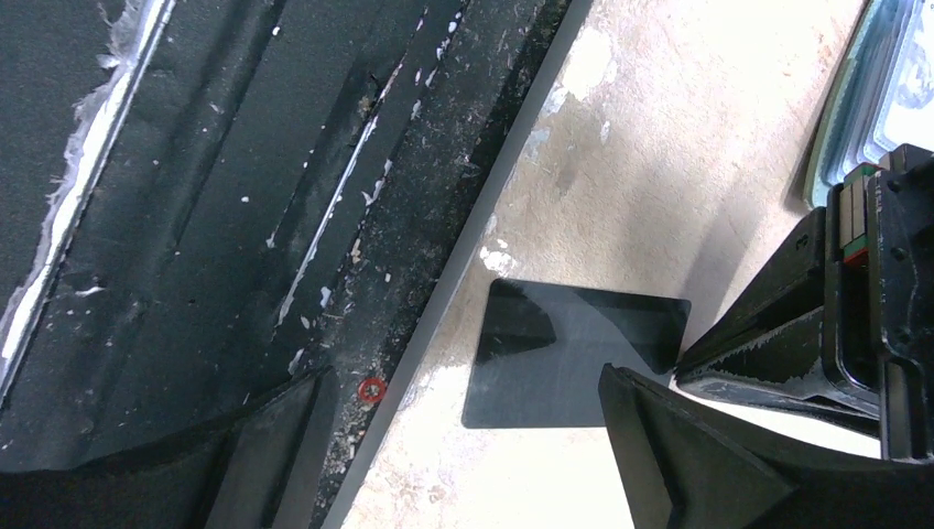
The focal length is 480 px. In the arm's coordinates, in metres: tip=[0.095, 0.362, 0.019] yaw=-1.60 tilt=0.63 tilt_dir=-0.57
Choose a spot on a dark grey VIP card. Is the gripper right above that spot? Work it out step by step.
Dark grey VIP card: at (558, 330)
Where the gripper would land: (460, 344)
Offset right in the picture ~ 0.036 m
Offset up in the picture ~ 0.000 m
Picture right, in the arm's axes = (cos(yaw), sin(yaw)) = (cos(-1.60), sin(-1.60)) = (-0.029, -1.000)
Picture up, in the arm's axes = (-sin(yaw), cos(yaw)) = (1.000, -0.029)
Move = offset right * picture right + offset up * picture up = 0.036 * (-0.029, -1.000) + 0.000 * (1.000, -0.029) = (-0.001, -0.036) m
New position = tip + move = (0.095, 0.362) + (-0.001, -0.036) = (0.094, 0.326) m
Distance to move = sqrt((-0.001)**2 + (-0.036)**2) = 0.036 m
Lined up (within 0.02 m)? 0.036 >= 0.02, so no
